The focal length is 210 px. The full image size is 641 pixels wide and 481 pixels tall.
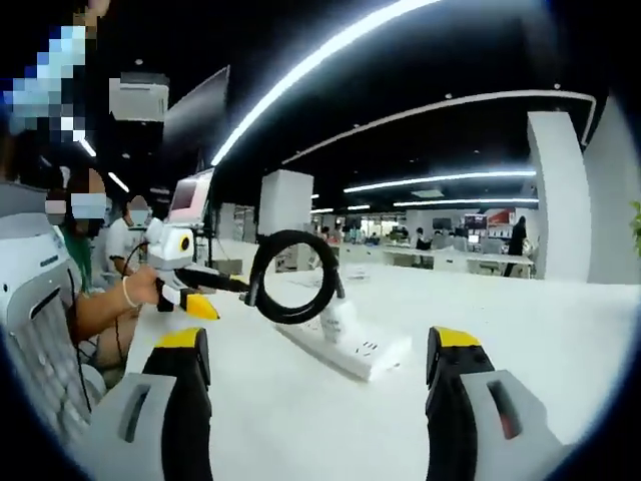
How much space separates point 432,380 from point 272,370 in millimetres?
188

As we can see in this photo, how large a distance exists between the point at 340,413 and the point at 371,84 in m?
2.921

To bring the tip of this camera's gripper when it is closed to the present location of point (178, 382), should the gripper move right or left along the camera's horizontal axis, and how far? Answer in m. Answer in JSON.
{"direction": "left", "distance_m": 0.064}

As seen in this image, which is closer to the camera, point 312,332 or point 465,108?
point 312,332

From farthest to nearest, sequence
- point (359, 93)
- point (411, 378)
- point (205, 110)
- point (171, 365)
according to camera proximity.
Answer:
point (359, 93) → point (205, 110) → point (411, 378) → point (171, 365)

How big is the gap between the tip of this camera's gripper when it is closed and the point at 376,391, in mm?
112

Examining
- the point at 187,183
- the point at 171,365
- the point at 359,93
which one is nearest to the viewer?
the point at 171,365

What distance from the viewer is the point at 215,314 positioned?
228mm

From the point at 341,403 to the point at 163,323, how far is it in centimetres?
30.4

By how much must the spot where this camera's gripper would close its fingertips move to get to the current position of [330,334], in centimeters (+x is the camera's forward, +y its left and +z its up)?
(10.5, -0.2, -5.4)

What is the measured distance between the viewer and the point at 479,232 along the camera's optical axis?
12.886ft

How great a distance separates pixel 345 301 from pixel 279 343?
0.402 ft

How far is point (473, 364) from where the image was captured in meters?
0.057

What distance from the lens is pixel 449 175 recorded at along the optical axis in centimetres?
404.0

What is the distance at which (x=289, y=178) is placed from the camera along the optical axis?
17.653ft

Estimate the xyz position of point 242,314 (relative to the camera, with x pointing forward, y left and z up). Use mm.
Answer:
(372, 145, -141)

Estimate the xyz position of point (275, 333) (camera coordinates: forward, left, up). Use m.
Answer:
(0.303, 0.066, -0.144)

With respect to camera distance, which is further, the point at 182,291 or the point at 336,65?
the point at 336,65

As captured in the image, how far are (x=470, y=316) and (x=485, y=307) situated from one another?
0.281ft

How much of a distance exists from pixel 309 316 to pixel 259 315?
0.645 ft

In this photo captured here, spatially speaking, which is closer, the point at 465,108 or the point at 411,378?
the point at 411,378

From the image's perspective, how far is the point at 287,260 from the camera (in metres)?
4.654

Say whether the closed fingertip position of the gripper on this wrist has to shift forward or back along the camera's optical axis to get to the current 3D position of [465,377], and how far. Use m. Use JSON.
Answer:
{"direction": "back", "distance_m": 0.076}

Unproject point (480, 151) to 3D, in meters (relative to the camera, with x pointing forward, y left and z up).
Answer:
(2.847, -3.014, 1.656)

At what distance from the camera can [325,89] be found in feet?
7.547

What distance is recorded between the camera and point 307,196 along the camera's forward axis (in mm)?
5616

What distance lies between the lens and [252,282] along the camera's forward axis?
191mm
